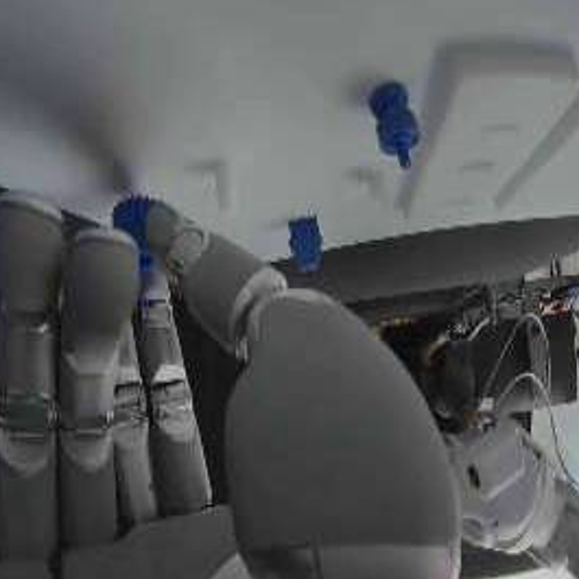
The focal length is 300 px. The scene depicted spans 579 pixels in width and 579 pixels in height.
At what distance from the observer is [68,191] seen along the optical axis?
0.10m

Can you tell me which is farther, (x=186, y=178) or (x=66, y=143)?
(x=186, y=178)

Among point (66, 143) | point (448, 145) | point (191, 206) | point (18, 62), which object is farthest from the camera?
point (191, 206)

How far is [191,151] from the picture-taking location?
0.349 ft

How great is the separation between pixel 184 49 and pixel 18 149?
0.07m

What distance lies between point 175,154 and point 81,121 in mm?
38

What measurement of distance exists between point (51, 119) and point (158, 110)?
3.5 centimetres

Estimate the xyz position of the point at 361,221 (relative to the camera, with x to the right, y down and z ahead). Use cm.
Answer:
(5.1, -3.8, 20.6)

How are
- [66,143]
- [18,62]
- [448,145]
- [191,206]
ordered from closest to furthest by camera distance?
[18,62]
[66,143]
[448,145]
[191,206]

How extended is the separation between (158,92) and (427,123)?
0.10 metres

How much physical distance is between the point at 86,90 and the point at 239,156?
6.3 centimetres

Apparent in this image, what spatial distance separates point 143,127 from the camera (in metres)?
0.09

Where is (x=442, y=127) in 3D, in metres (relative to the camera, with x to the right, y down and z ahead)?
(0.058, -0.048, 0.101)

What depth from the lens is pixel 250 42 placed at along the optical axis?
7.0 centimetres

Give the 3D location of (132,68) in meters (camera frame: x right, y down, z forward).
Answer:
(-0.039, -0.050, 0.066)

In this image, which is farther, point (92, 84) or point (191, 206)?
point (191, 206)

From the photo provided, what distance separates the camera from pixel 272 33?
0.07 m

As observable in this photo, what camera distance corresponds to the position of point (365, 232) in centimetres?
22.8

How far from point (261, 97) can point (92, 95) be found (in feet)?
0.17

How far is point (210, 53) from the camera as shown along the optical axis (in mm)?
70

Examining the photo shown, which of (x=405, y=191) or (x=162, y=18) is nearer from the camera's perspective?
(x=162, y=18)

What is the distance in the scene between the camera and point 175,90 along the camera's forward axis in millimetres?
78

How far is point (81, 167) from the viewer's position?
9.2 centimetres
